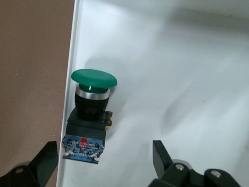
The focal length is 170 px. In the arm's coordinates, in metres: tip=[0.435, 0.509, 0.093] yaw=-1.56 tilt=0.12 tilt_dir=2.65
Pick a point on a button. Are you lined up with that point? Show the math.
Button: pixel (89, 111)
Going straight down, the gripper lands at: (106, 137)
Offset right in the image ≈ -0.019 m
Offset up in the image ≈ 0.025 m
Image right, in the arm's axes = (cos(yaw), sin(yaw)) = (cos(-1.56), sin(-1.56)) = (0.011, -1.000)
Image up, in the arm's axes = (-sin(yaw), cos(yaw)) = (1.000, 0.011)
Move = offset right * image right + offset up * image up = -0.019 * (0.011, -1.000) + 0.025 * (1.000, 0.011) = (0.025, 0.019) m
Target = tip + move = (0.435, 0.509) + (0.025, 0.019) = (0.460, 0.528) m
Distance to move = sqrt(0.025^2 + 0.019^2) = 0.031 m
Lined up (within 0.02 m)? 0.031 >= 0.02, so no
